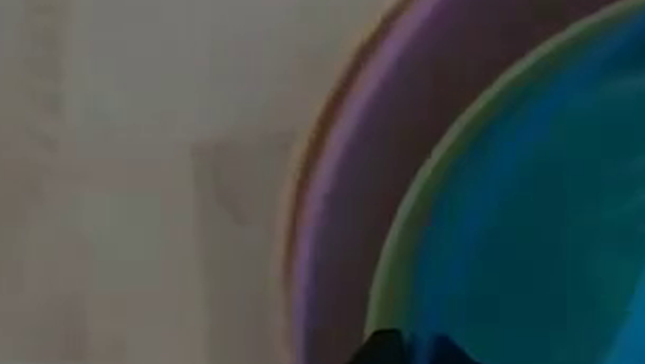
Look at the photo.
Please report the distance between the lens and the spot at pixel (x=288, y=189).
=> 22.2 centimetres.
What depth would a depth sensor at the camera report for the spot at pixel (x=614, y=326)?
=> 12.7 centimetres.
How far away from the viewer does the spot at pixel (x=195, y=231) sit?
=> 22.5 centimetres.
Relative to the camera, is the spot at pixel (x=235, y=144) farther off than the spot at pixel (x=629, y=312)?
=> Yes.
Estimate depth: the spot at pixel (x=51, y=242).
=> 23.0 centimetres.
